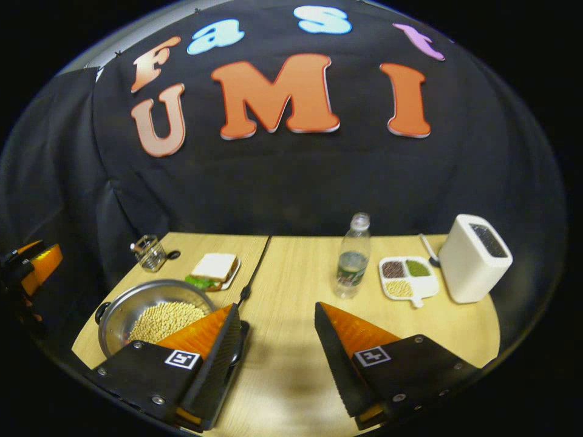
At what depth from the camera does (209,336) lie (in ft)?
0.268

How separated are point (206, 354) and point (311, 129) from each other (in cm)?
58.8

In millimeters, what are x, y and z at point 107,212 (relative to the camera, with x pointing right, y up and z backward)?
(-920, 46, -646)

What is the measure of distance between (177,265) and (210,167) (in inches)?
15.67

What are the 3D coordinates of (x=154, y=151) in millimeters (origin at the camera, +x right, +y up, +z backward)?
(-530, 308, -582)

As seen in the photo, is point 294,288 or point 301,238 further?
point 301,238

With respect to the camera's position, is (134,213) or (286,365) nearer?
(286,365)

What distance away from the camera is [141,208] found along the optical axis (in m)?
0.767

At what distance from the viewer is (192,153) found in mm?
592

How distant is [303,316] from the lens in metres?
0.381

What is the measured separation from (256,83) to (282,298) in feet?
2.220

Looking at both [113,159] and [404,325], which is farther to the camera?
[113,159]

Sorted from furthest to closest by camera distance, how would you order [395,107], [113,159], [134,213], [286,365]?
[134,213] → [113,159] → [395,107] → [286,365]

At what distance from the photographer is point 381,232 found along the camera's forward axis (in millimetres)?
687

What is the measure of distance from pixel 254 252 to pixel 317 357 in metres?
0.415

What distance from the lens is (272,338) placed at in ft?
1.065

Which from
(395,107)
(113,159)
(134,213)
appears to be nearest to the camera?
(395,107)

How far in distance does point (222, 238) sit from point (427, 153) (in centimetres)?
79.8

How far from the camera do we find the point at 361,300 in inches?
16.21

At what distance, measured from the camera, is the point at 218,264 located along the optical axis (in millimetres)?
491

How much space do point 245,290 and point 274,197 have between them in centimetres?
36.9

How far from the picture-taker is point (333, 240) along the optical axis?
0.664 m

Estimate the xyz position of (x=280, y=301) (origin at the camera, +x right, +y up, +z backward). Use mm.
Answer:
(-23, -225, -427)
